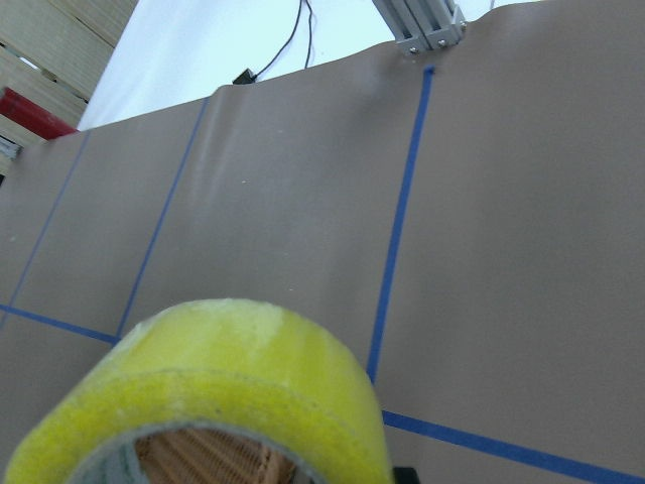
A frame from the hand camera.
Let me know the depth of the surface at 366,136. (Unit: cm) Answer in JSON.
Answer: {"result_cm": 50.3}
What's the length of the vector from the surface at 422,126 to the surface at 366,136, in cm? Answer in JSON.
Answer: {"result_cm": 6.5}
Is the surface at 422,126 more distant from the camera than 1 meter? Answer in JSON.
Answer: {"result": false}
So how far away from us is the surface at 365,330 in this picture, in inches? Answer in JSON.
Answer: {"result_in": 16.1}
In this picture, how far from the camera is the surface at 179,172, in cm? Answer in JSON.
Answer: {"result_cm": 68.7}
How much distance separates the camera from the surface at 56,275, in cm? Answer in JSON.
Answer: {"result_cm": 77.9}
